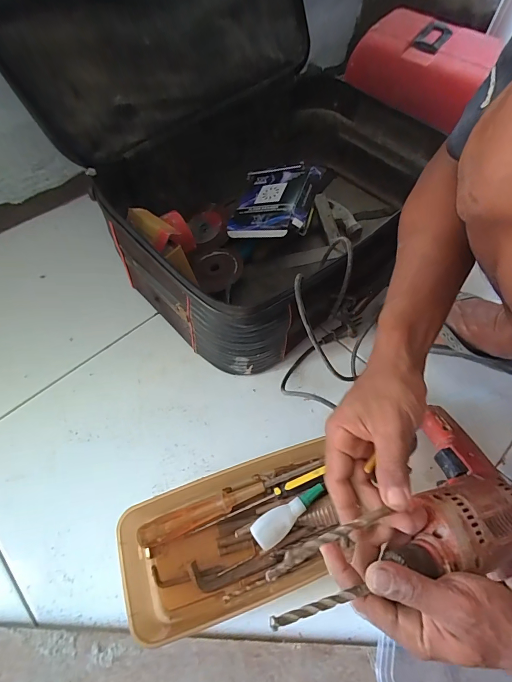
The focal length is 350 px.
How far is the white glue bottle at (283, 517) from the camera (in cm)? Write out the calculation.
Edges: (254, 540), (325, 487)
Real span ≈ 10.0 cm
Apparent span = √((325 - 254)² + (540 - 487)²) = 89 px
Depth = focal length · real span / apparent span = 350 · 10.0 / 89 = 39.3 cm
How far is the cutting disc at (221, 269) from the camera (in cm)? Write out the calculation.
Edges: (196, 279), (243, 262)
Real span ≈ 8.1 cm
Apparent span = √((243 - 196)² + (279 - 262)²) = 50 px
Depth = focal length · real span / apparent span = 350 · 8.1 / 50 = 56.7 cm
